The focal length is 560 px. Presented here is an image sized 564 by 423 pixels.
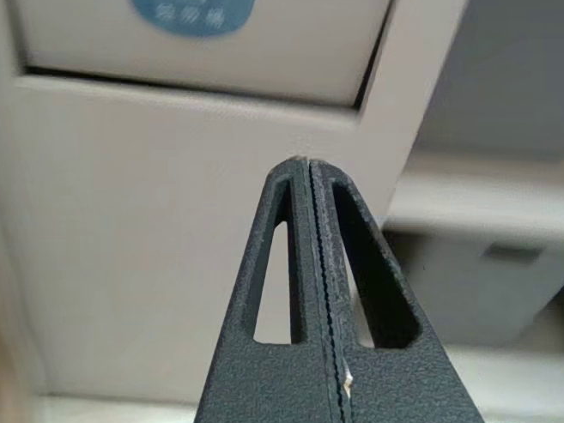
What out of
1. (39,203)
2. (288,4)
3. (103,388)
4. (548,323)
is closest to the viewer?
(288,4)

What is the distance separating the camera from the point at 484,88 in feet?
1.989

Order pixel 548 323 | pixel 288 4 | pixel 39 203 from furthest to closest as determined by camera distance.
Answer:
pixel 548 323, pixel 39 203, pixel 288 4

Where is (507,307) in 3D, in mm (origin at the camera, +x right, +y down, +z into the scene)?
(355, 150, 886)

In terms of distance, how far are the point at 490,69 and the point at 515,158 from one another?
13.7 centimetres

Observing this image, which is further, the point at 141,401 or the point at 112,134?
the point at 141,401

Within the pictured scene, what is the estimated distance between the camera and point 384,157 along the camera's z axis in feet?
1.690

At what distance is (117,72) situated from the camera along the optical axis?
0.453m

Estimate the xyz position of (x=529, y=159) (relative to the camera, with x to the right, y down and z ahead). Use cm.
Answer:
(30.1, -6.5, 68.3)

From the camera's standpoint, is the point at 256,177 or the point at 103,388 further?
the point at 103,388

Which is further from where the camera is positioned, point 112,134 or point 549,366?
point 549,366

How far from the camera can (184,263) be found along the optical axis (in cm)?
60.5

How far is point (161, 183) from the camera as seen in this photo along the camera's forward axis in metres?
0.521

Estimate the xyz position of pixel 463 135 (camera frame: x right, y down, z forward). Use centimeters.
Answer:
(21.3, -9.1, 65.7)

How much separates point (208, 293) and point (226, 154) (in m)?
0.206

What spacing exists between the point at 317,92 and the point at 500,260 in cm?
46.0

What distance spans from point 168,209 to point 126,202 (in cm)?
4.1

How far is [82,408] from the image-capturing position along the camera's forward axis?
2.686ft

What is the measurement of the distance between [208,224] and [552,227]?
0.371 m

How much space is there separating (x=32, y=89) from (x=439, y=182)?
0.427 meters

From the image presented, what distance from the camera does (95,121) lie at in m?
0.466

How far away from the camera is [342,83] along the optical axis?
46.9cm

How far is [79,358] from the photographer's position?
28.84 inches
